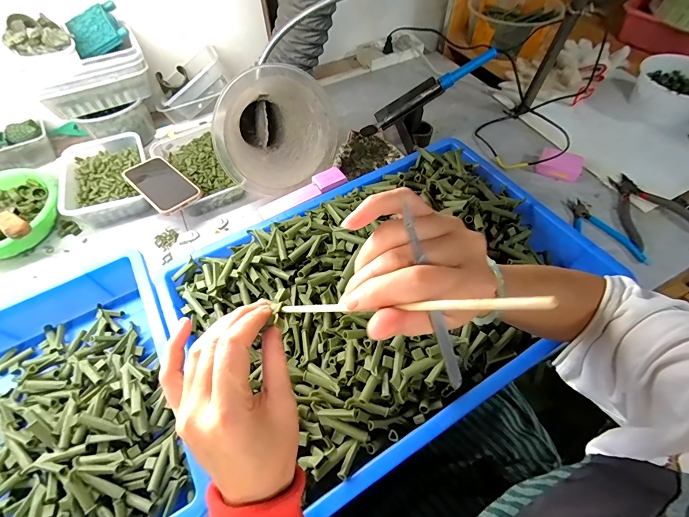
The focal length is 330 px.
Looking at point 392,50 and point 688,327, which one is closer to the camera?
point 688,327

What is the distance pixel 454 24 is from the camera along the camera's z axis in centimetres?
103.6

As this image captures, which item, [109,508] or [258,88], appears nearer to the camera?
[109,508]

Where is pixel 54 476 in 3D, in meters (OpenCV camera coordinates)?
(-0.331, 0.249, 0.373)

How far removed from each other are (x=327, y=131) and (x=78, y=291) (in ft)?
1.600

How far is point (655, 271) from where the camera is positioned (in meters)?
0.520

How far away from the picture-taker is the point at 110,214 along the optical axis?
0.613m

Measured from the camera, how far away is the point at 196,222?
0.626 m

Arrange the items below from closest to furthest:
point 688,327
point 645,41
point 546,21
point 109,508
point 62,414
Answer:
1. point 688,327
2. point 109,508
3. point 62,414
4. point 546,21
5. point 645,41

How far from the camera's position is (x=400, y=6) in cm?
99.6

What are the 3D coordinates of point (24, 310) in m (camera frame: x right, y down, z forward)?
(-0.466, 0.076, 0.476)

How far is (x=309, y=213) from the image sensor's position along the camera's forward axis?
20.48 inches

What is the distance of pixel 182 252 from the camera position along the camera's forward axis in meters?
0.589

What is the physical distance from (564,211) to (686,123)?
0.359 meters

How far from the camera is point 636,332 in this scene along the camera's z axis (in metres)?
0.287

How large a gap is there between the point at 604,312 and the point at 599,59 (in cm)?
78.4

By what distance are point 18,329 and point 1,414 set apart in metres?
0.125

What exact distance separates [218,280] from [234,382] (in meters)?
0.275

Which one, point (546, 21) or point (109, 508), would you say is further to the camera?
point (546, 21)

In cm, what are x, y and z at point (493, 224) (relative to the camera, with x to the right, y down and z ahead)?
(22.7, -5.1, 49.8)

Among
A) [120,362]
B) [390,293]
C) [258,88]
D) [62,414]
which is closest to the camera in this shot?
[390,293]

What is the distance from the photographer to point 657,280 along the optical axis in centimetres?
51.0

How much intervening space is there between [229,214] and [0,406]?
1.350 feet
